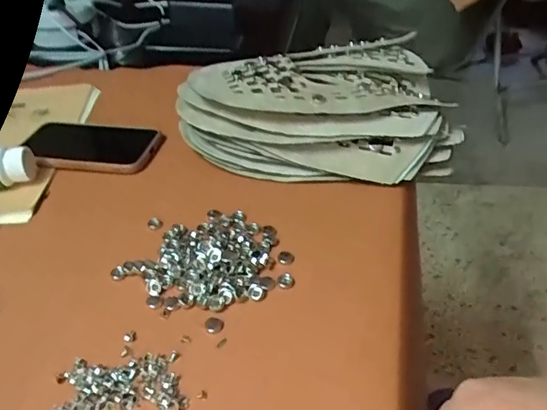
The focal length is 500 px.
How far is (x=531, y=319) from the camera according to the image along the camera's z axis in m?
1.321

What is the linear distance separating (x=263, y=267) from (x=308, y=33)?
963mm

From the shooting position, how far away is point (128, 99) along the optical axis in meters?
0.769

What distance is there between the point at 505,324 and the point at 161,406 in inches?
48.44

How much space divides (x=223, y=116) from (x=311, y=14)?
0.775m

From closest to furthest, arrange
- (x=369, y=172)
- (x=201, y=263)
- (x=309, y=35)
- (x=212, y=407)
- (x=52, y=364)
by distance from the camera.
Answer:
(x=212, y=407)
(x=52, y=364)
(x=201, y=263)
(x=369, y=172)
(x=309, y=35)

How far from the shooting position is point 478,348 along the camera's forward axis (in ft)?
4.041

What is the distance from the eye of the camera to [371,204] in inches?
18.12

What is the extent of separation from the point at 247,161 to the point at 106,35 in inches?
24.97

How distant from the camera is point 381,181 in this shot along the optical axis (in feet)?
1.478

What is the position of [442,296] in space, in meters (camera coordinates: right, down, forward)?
(0.508, 0.274, 1.497)

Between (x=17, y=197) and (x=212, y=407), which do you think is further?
(x=17, y=197)

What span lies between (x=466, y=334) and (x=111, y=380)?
3.772 feet

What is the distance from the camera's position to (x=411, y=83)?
568mm

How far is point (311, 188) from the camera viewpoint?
0.470 metres

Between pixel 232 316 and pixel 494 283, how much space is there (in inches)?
53.51

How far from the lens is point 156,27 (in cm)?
98.7

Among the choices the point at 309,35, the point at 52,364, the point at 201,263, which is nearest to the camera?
the point at 52,364

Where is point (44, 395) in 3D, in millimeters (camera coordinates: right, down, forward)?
(-144, 120, 314)

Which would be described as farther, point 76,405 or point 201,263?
point 201,263

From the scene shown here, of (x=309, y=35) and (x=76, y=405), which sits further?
(x=309, y=35)

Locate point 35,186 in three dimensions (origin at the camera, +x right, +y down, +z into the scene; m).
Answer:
(-0.236, -0.018, 0.494)

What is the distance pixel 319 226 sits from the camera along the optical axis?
0.483 m
